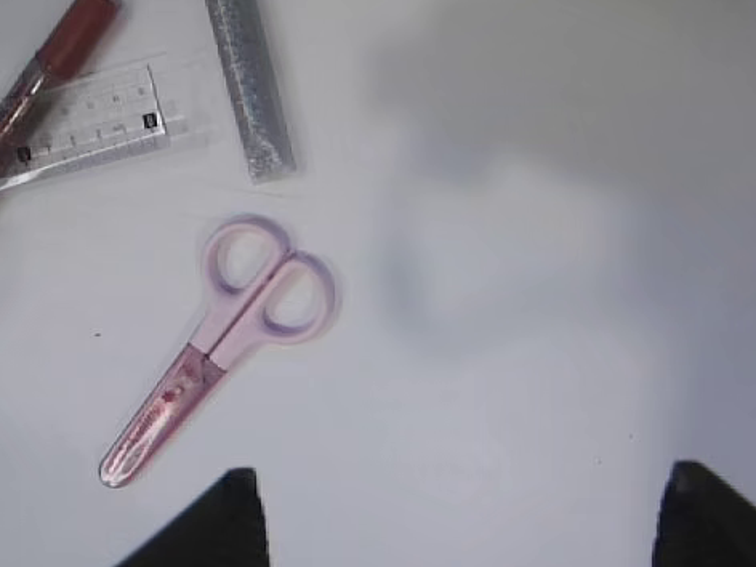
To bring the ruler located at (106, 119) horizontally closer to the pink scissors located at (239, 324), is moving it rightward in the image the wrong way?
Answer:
No.
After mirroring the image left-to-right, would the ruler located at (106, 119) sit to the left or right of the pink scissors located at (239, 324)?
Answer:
Right.
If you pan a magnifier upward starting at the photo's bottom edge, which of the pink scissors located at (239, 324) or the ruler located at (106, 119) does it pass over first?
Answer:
The pink scissors.
